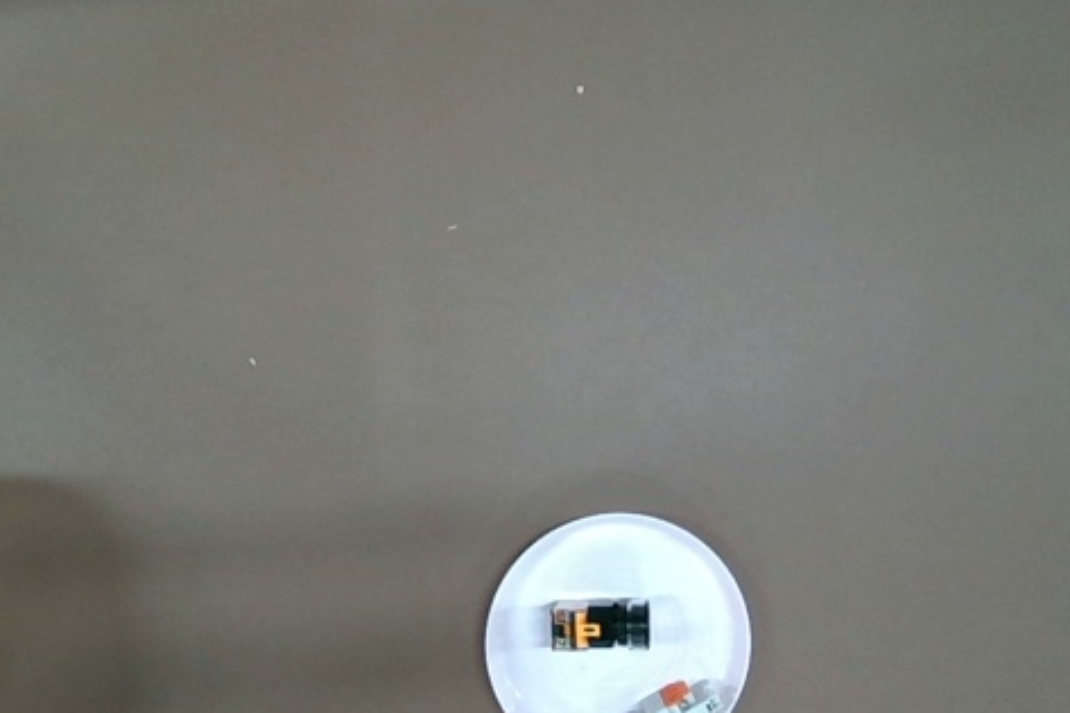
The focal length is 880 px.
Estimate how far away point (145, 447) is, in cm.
62.1
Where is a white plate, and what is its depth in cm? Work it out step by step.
Position in the image: (562, 698)
Opposite edges: (487, 643), (749, 643)
Size in the image = 749 - 487 = 262 px
Real size: about 18.5 cm
Distance from the camera = focal length * real size / size in the image = 880 * 18.5 / 262 = 62.1 cm
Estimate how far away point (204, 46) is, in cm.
60.4
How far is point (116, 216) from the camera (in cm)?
61.2
